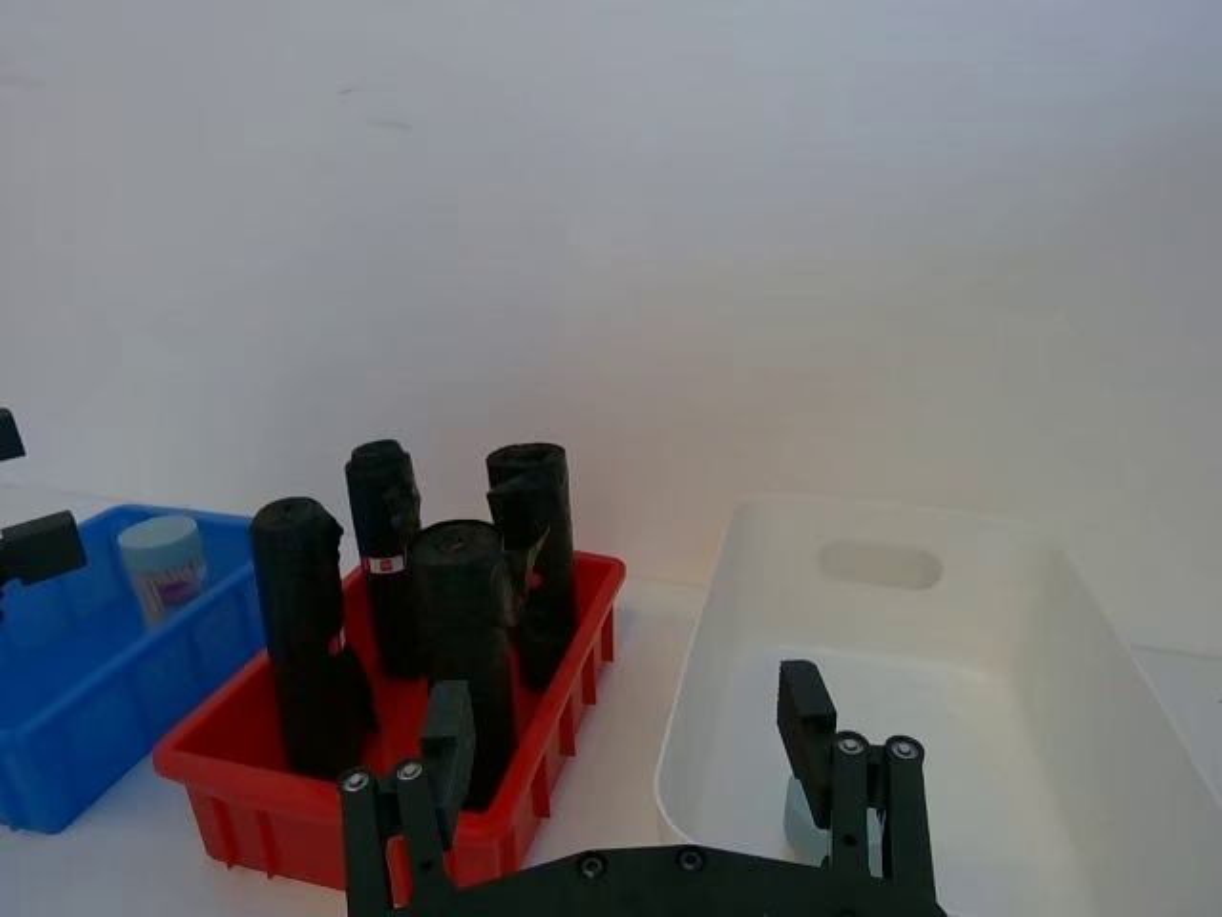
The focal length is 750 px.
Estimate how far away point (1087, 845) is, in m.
0.353
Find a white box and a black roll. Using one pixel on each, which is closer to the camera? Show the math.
White box: at (951, 631), depth ≈ 49.8 cm
Black roll: at (325, 698), depth ≈ 39.4 cm
Compare the depths: 39.4 < 49.8
Answer: black roll
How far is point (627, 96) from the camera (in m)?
0.480
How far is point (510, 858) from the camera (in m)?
0.349
